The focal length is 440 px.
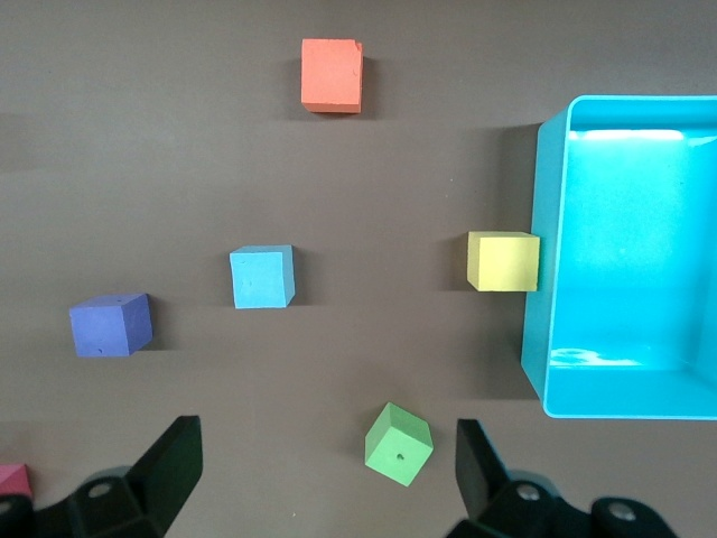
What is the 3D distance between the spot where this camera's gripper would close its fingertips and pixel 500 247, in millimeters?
348

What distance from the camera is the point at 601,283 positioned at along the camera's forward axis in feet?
1.725

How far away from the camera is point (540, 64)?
0.481 metres

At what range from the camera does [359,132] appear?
501 millimetres

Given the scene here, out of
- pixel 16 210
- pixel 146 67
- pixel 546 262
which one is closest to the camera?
pixel 546 262

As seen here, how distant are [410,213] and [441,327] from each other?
0.148m

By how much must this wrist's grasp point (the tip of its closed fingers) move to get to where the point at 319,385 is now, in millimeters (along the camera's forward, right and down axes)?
(398, -43, 88)

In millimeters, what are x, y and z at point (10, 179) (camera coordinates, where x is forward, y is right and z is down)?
(522, -426, -111)

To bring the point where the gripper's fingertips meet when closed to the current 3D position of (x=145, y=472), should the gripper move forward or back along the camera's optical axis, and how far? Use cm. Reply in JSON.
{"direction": "back", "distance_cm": 5.0}

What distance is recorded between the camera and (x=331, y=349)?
0.553 m

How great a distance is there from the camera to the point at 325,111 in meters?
0.487

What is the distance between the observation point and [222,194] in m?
0.519

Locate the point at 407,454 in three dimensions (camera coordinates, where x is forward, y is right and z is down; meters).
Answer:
(0.511, 0.054, 0.217)

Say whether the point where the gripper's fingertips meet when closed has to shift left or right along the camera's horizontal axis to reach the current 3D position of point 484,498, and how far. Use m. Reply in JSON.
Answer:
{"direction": "right", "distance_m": 0.044}

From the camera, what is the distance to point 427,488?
1.923 ft

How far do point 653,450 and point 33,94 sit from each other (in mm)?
891

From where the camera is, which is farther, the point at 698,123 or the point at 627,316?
the point at 627,316

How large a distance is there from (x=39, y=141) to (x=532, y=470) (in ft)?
2.451

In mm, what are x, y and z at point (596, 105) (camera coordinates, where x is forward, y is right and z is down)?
(414, 227, -159)

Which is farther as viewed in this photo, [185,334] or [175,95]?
[185,334]

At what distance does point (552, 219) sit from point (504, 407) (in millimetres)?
260

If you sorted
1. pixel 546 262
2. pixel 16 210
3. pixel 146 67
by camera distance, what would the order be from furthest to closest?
pixel 16 210 > pixel 146 67 > pixel 546 262

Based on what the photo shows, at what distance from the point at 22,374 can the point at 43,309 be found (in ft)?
0.323

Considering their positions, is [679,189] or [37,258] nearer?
[679,189]

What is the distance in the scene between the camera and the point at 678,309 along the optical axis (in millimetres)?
528

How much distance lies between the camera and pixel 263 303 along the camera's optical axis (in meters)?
0.480

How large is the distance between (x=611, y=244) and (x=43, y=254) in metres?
0.700
